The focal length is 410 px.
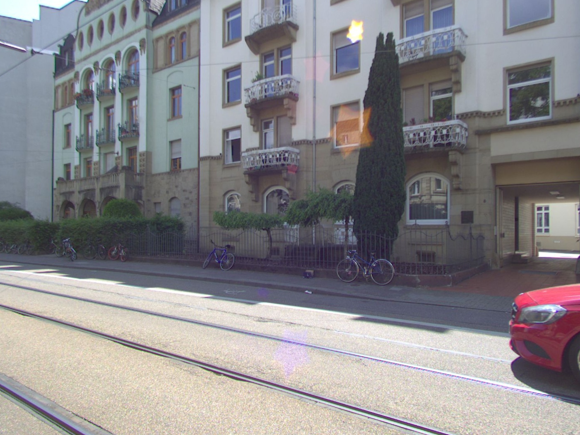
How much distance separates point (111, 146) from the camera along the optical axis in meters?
30.5

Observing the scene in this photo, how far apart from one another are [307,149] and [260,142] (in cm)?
303

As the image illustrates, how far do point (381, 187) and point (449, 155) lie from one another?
5381 millimetres

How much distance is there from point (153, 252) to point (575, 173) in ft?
58.9

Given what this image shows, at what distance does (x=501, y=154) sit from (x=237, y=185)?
44.1 feet

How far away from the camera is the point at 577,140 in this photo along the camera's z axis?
14.1 m

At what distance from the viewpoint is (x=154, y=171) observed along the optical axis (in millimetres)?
27962

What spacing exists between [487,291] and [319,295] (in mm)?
4193

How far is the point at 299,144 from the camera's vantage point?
20.4 meters

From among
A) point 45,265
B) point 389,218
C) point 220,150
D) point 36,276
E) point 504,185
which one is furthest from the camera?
point 220,150

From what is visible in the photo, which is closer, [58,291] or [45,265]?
[58,291]

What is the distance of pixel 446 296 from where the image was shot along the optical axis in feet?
33.0

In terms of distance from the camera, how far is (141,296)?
976 cm

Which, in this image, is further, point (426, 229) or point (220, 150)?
point (220, 150)

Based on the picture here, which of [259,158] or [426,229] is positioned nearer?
[426,229]

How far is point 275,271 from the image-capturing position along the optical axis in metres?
13.9

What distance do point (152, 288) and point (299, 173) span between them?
11.0m

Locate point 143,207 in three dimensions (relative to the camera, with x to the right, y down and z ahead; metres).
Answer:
(-9.97, -0.65, 27.70)

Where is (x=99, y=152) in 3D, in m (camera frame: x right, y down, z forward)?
(-14.75, -4.88, 31.51)

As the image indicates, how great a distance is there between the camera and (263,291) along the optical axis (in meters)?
11.1

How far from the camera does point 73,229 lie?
72.7 feet

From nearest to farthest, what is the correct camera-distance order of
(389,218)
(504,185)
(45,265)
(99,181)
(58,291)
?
(58,291) < (389,218) < (504,185) < (45,265) < (99,181)

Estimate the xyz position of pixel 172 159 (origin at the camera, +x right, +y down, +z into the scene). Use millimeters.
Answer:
(-7818, -3753, 27302)
